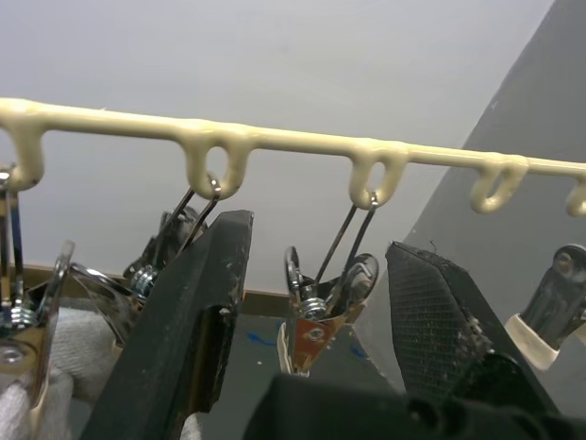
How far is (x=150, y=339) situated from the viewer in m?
0.063

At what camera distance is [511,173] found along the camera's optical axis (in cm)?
14.2

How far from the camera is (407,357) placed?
8.4cm

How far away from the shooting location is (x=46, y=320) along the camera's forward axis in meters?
0.121

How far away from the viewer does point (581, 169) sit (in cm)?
15.5

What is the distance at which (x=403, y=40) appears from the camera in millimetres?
684

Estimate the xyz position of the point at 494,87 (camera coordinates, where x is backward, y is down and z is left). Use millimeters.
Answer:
(-796, -288, -439)

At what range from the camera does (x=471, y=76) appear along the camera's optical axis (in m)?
0.767

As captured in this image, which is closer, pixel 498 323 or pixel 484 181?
pixel 498 323

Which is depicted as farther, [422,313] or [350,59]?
[350,59]

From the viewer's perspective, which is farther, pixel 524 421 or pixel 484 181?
pixel 484 181

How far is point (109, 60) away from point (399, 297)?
2.131 ft

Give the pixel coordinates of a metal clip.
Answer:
[320, 321]

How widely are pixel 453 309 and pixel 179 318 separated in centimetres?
5.2

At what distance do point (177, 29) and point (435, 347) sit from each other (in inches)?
25.28

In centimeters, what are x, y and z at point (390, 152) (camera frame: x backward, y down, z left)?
(-12.8, -2.3, -3.3)

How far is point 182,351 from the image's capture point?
0.061 meters

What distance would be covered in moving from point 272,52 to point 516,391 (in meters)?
0.663
